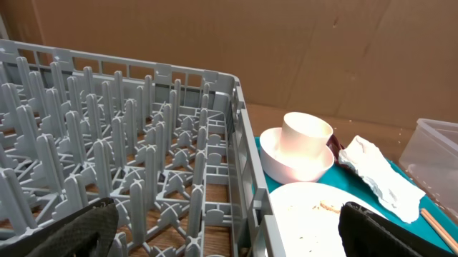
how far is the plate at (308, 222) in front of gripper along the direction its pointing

Estimated 14.2cm.

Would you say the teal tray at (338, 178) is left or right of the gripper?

Easy: right.

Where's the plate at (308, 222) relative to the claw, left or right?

right

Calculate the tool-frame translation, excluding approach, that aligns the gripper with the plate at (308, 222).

Move 10.1cm right and 16.5cm down.

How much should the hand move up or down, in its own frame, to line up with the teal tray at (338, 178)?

The gripper should go 17.8cm down.

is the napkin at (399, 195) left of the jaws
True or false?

false

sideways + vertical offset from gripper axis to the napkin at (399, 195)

You'd move 26.1cm right and 17.5cm down.

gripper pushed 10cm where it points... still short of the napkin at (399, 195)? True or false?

true

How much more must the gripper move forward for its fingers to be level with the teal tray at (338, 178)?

Something like 24.8cm.

